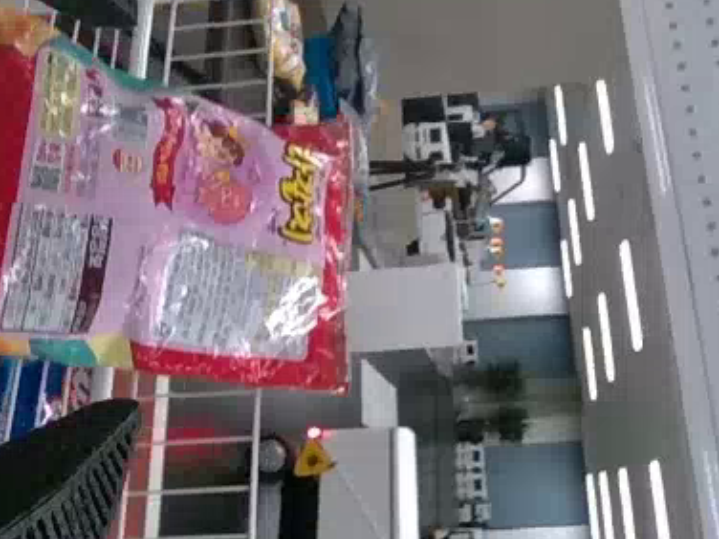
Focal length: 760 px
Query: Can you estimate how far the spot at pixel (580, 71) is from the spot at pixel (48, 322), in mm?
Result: about 2386 mm
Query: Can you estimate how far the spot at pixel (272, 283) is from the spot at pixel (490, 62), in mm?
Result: about 2158 mm
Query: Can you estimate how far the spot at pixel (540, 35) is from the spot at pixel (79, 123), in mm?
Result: about 2125 mm
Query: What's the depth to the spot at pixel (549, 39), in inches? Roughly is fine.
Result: about 90 in
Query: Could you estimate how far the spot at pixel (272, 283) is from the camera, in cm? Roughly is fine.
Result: about 43 cm
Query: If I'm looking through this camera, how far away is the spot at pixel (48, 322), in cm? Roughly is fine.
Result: about 36 cm
